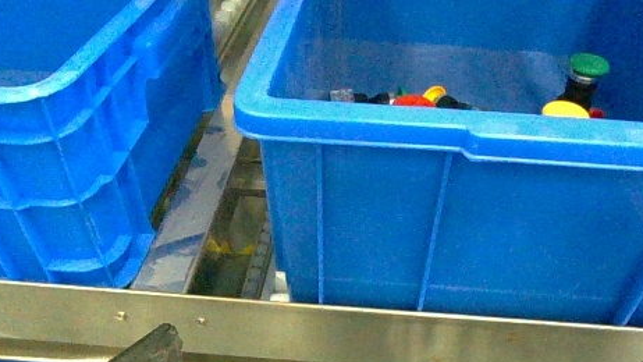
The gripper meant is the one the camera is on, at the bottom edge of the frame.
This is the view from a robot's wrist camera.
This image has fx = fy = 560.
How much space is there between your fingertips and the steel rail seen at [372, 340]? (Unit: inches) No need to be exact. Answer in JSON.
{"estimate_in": 10}
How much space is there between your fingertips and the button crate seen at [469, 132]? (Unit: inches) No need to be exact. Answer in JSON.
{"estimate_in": 7}
